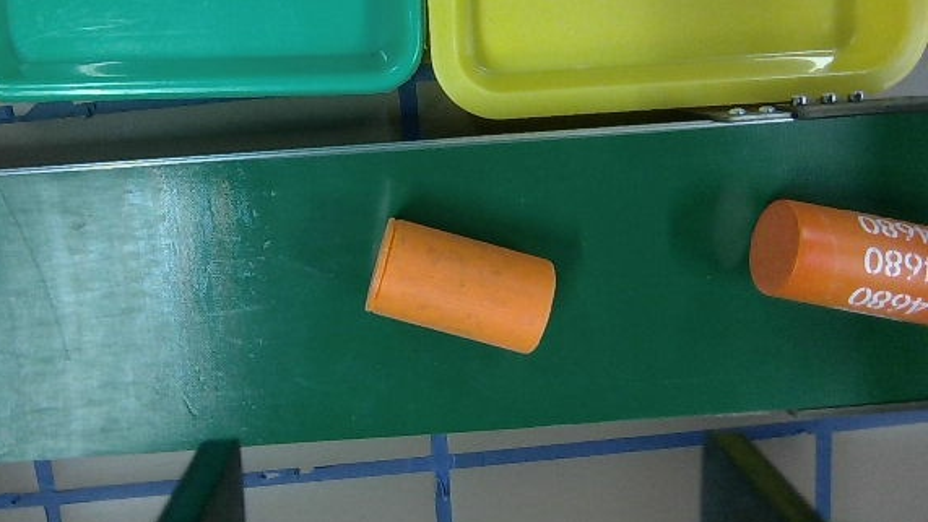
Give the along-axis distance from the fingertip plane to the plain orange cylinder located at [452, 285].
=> 18.9 cm
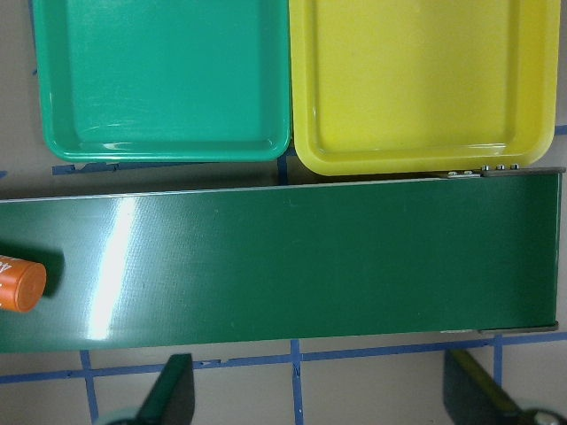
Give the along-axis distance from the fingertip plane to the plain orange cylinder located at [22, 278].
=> 20.7 cm
